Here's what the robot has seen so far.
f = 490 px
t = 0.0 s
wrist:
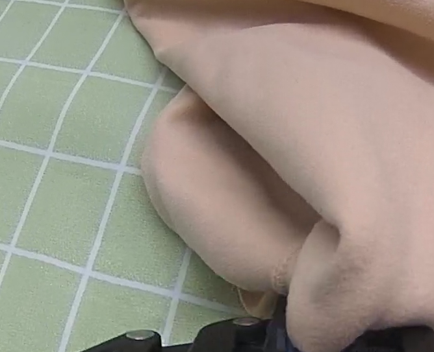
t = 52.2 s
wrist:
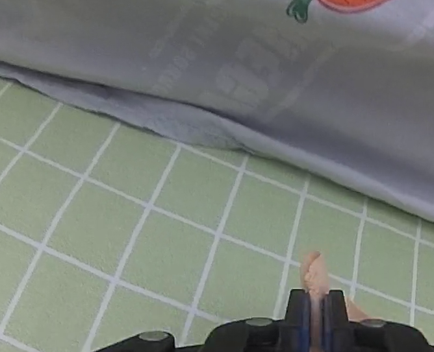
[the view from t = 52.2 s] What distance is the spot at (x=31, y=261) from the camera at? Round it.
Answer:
21 cm
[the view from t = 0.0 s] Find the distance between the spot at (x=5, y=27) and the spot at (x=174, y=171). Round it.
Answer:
16 cm
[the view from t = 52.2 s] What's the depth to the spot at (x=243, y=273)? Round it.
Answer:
24 cm
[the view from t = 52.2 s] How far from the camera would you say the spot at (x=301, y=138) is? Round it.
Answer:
27 cm
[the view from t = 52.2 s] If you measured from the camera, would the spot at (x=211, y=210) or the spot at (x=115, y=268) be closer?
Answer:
The spot at (x=115, y=268)
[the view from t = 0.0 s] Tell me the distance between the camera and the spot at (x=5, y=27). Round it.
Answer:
25 cm
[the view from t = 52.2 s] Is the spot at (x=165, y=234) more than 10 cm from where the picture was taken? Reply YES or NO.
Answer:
YES
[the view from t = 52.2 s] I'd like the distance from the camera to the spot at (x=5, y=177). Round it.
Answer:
23 cm
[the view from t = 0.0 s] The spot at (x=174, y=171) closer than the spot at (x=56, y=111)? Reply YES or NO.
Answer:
YES
